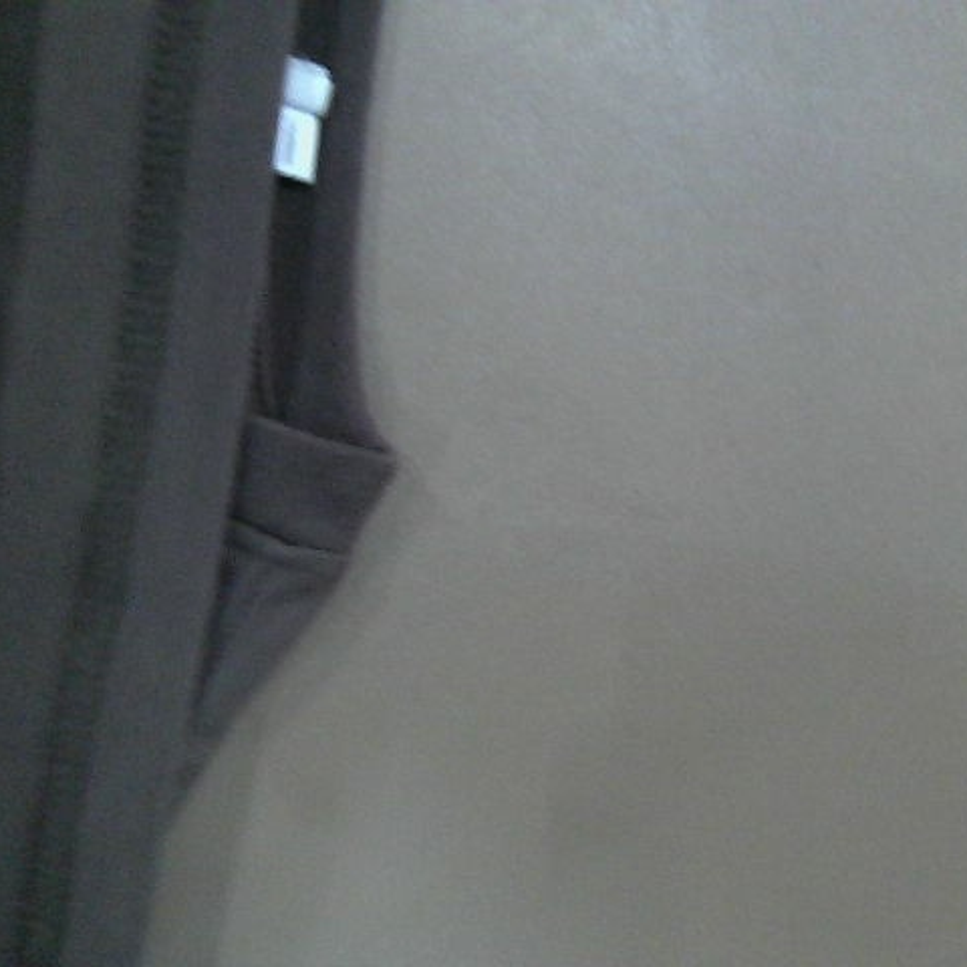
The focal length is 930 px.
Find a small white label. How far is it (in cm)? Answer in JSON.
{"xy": [299, 125], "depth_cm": 15.5}
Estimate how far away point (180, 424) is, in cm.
15.0
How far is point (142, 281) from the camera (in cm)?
14.8
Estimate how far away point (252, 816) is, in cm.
16.1
